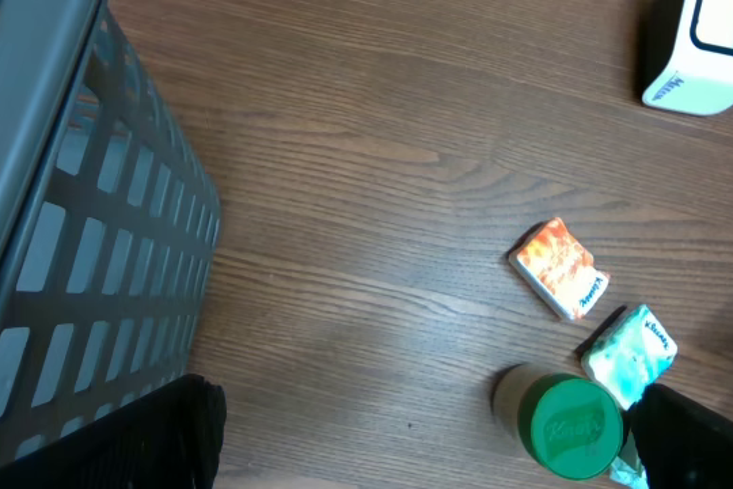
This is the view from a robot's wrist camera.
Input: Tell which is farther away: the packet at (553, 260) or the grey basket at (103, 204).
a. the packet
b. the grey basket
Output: a
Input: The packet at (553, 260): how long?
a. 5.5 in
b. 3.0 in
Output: b
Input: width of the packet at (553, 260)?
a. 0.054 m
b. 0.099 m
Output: a
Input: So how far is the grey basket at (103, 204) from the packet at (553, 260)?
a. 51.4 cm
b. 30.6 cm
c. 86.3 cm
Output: b
